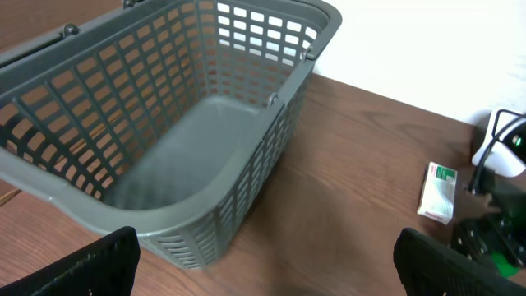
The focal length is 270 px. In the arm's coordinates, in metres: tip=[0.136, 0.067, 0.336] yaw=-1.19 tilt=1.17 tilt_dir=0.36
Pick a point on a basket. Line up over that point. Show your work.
Basket: pixel (107, 82)
Where the gripper would land: below the picture
Offset right in the picture ≈ -0.223 m
Offset up in the picture ≈ 0.288 m
Picture right, in the arm's axes = (cos(yaw), sin(yaw)) = (cos(-1.19), sin(-1.19)) = (0.372, -0.928)
Picture up, in the arm's axes = (-sin(yaw), cos(yaw)) = (0.928, 0.372)
Move = offset right × picture right + offset up × picture up = -0.223 × (0.372, -0.928) + 0.288 × (0.928, 0.372) = (0.184, 0.314) m
Goal = tip + move = (0.136, 0.067) + (0.184, 0.314) = (0.320, 0.381) m
Distance to move = √(0.184² + 0.314²) = 0.364 m
Lined up before the move (within 0.02 m)? 0.364 ≥ 0.02, so no
